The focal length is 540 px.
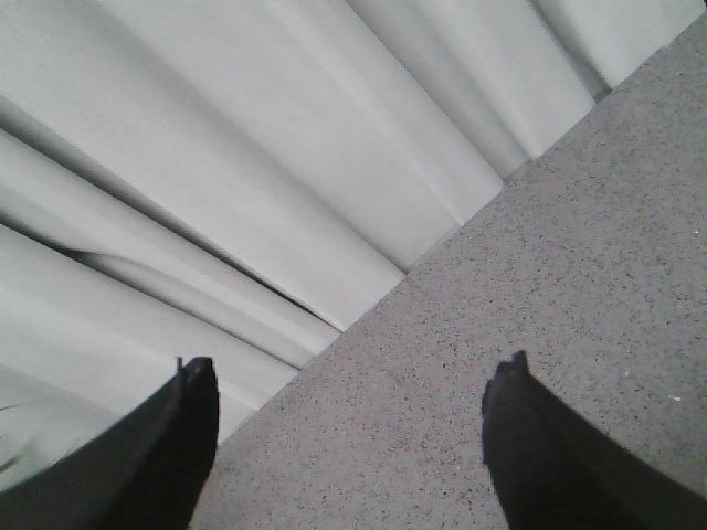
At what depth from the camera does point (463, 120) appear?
592mm

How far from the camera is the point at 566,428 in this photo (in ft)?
0.28

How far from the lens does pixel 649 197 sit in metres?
0.52

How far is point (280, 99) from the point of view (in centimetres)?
51.7

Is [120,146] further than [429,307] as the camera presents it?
No

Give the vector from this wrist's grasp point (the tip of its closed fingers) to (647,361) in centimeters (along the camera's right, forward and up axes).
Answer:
(23.4, 32.2, -6.1)

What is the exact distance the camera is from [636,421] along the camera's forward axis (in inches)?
16.48

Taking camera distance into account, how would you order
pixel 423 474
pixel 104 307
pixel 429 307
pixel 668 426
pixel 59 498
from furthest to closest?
pixel 429 307, pixel 104 307, pixel 423 474, pixel 668 426, pixel 59 498

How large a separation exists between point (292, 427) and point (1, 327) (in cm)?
31.4

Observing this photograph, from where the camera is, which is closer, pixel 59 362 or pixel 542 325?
pixel 542 325

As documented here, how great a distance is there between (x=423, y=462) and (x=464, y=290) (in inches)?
7.09

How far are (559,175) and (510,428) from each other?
0.55 m

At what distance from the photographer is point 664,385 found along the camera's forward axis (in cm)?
42.1

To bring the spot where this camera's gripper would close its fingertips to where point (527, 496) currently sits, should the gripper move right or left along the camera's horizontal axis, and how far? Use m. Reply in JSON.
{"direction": "right", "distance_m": 0.030}

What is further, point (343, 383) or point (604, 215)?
point (343, 383)

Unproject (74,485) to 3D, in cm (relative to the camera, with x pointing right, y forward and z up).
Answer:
(-3.5, 6.8, -3.0)

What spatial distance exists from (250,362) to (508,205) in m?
0.35

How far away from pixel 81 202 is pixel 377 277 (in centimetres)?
32.0

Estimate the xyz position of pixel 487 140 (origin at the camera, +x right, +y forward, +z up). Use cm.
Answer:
(15.1, 61.7, 11.6)

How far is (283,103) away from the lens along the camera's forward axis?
1.707 feet

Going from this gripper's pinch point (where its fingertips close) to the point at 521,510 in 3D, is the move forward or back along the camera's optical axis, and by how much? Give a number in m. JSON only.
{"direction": "back", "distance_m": 0.021}

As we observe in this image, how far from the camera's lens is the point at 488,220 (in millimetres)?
624

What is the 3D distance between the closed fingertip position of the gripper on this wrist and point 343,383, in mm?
521

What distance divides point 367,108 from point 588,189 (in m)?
0.25

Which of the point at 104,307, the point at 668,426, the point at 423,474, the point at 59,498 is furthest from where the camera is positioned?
the point at 104,307

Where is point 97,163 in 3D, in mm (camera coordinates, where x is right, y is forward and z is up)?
(-220, 470, 68)

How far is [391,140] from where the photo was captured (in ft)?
1.76
